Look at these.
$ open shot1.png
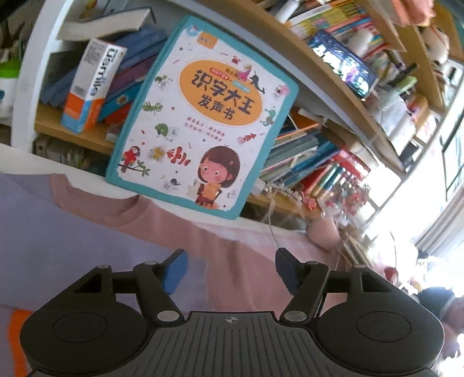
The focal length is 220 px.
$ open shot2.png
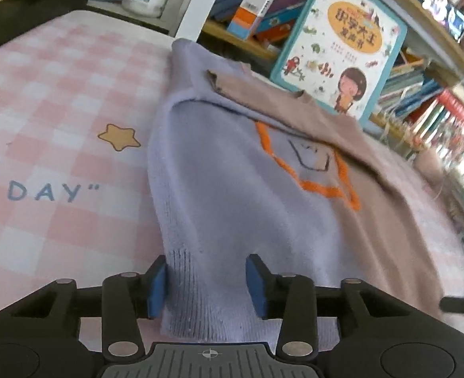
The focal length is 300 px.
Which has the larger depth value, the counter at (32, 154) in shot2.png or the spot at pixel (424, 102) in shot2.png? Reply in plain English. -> That's the spot at pixel (424, 102) in shot2.png.
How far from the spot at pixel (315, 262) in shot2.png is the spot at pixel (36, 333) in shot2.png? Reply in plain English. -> approx 18.6 centimeters
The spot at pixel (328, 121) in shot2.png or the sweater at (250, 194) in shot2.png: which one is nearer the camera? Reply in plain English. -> Pretty sure it's the sweater at (250, 194) in shot2.png.
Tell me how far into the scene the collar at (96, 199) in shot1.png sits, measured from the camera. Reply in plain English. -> I'd estimate 24.2 centimeters.
